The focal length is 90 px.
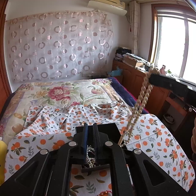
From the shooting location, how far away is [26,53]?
1.29 meters

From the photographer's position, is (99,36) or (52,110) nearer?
(52,110)

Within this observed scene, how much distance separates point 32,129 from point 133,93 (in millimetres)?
1725

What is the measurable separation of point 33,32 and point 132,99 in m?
2.08

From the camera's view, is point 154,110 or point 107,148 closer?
point 107,148

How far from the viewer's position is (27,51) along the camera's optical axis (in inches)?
49.70

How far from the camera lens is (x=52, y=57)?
1589 millimetres

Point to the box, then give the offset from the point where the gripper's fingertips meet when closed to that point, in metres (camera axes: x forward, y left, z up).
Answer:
(105, 127), offset (0.154, -0.037, -0.052)

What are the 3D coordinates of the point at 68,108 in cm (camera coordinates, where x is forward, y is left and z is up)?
(76.1, 25.3, -8.9)

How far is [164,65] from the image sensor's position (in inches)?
47.91

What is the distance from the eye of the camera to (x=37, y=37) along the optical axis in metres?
1.22

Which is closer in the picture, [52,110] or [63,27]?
[52,110]

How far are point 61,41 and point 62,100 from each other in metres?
1.34

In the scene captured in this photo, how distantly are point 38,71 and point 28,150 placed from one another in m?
1.88

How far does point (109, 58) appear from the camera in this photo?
209.3 cm

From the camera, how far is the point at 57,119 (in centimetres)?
63.7

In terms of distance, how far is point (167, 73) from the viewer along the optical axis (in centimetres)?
125.5

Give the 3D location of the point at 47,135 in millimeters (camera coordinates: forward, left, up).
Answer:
(270, 175, -129)
